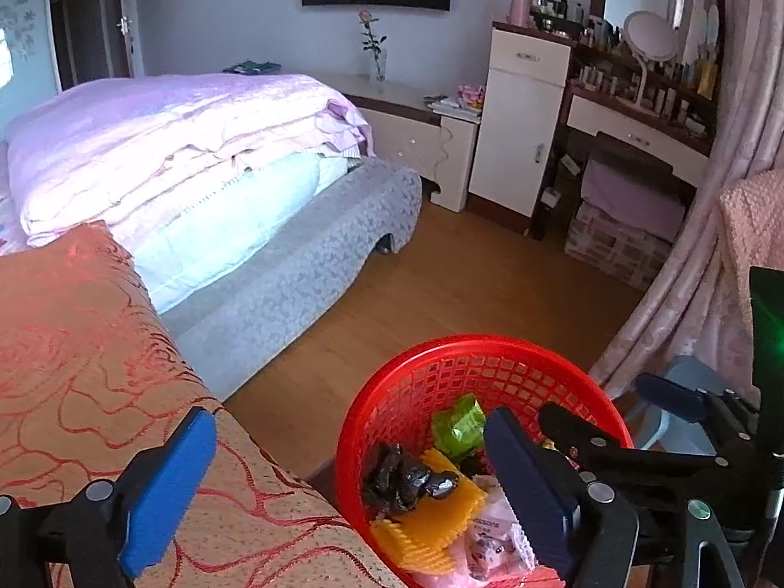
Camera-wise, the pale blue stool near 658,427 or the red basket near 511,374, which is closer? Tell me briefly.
The closer one is the red basket.
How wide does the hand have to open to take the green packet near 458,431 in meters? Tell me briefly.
About 0.048 meters.
